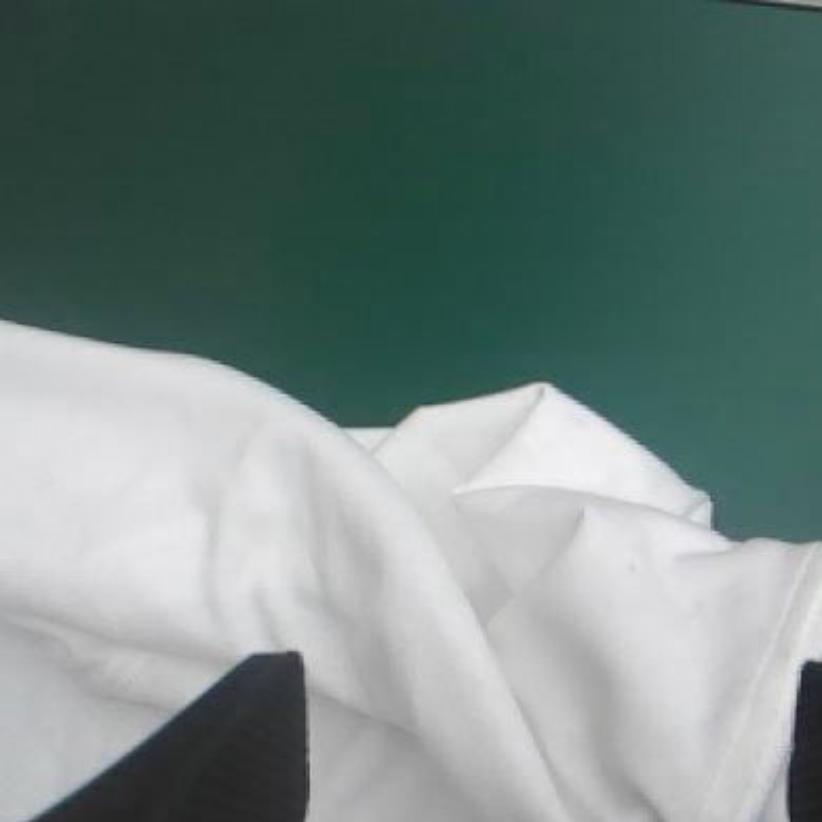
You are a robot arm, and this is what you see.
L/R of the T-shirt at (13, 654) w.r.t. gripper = Left.
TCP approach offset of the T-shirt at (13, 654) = 16.4 cm.
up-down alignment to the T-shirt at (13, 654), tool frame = Down 9.0 cm.
